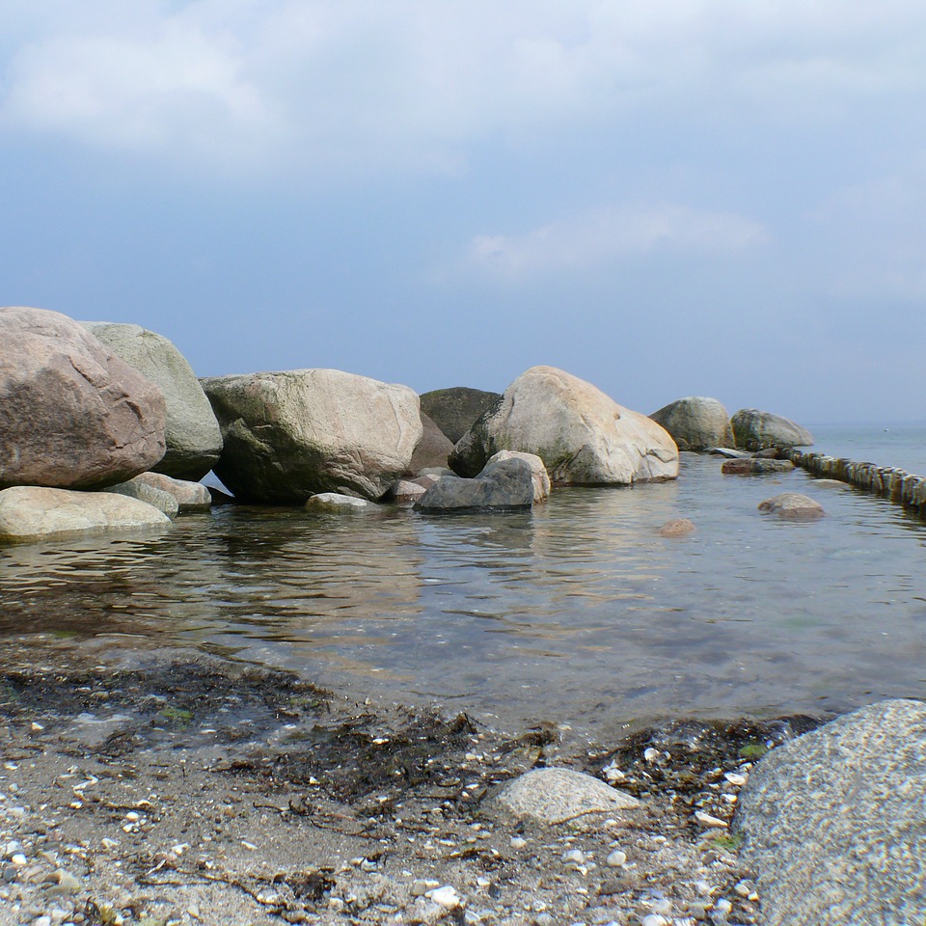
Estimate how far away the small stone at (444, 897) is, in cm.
252.5
